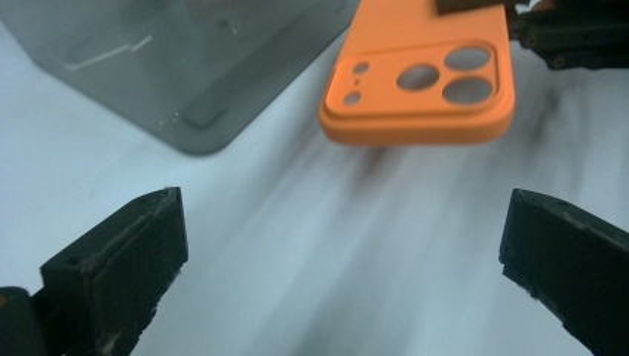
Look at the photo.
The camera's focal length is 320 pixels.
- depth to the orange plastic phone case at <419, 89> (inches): 4.8
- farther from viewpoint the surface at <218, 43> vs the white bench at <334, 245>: surface at <218, 43>
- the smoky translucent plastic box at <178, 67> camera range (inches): 8.9
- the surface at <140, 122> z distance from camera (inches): 7.8
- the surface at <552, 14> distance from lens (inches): 6.2
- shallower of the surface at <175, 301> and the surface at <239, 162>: surface at <175, 301>
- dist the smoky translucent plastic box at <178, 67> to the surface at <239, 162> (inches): 3.7
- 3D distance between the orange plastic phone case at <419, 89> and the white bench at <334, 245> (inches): 3.4
